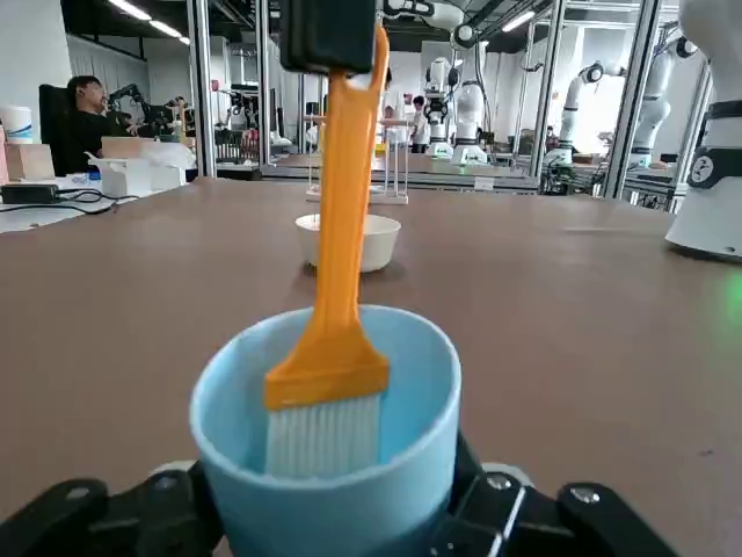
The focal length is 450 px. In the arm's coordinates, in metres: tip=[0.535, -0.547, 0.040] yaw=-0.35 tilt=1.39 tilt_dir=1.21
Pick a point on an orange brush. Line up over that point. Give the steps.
Orange brush: pixel (322, 393)
Where the gripper would land: (349, 430)
Error right in the image ≈ -0.006 m
Error up in the image ≈ -0.029 m (as if seen from straight overhead; perspective puts the point's pixel above the landing spot)
Image right, in the arm's axes = (cos(yaw), sin(yaw)) = (cos(-0.35), sin(-0.35)) = (0.939, -0.343)
Image up, in the arm's axes = (-sin(yaw), cos(yaw)) = (0.343, 0.939)
Move = error right × image right + error up × image up = -0.006 × (0.939, -0.343) + (-0.029) × (0.343, 0.939) = (-0.016, -0.025) m
New position = tip + move = (0.535, -0.547) + (-0.016, -0.025) = (0.519, -0.572) m
Length of the move = √((-0.016)² + (-0.025)²) = 0.030 m
Lined up to begin with (within 0.02 m)? 0.030 ≥ 0.02, so no
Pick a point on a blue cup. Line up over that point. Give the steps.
Blue cup: pixel (379, 510)
Where the gripper would land: (349, 430)
Error right in the image ≈ 0.009 m
Error up in the image ≈ -0.063 m
Image right, in the arm's axes = (cos(yaw), sin(yaw)) = (cos(-0.35), sin(-0.35)) = (0.939, -0.343)
Image up, in the arm's axes = (-sin(yaw), cos(yaw)) = (0.343, 0.939)
Move = error right × image right + error up × image up = 0.009 × (0.939, -0.343) + (-0.063) × (0.343, 0.939) = (-0.013, -0.062) m
New position = tip + move = (0.535, -0.547) + (-0.013, -0.062) = (0.522, -0.609) m
Length of the move = √((-0.013)² + (-0.062)²) = 0.063 m
Lined up to begin with (within 0.02 m)? 0.063 ≥ 0.02, so no
